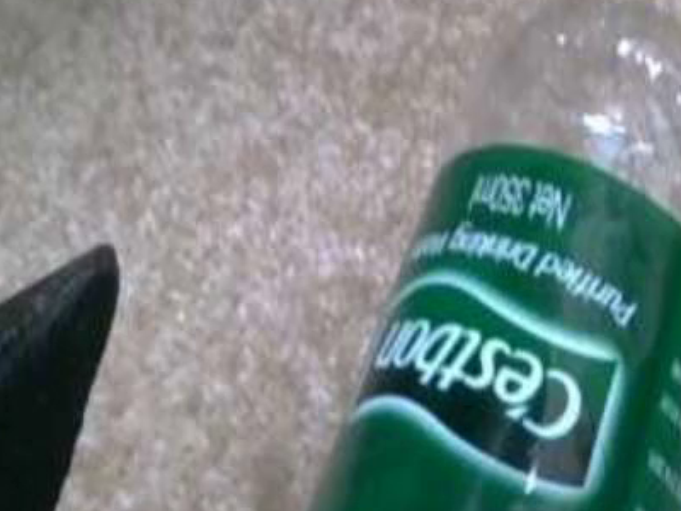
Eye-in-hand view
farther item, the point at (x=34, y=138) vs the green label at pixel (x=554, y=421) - The point at (x=34, y=138).
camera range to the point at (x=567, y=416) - 143 mm.
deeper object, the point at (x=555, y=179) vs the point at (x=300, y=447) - The point at (x=300, y=447).
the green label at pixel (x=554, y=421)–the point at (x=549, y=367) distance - 8 mm.
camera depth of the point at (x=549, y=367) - 146 mm.
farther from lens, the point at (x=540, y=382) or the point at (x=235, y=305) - The point at (x=235, y=305).
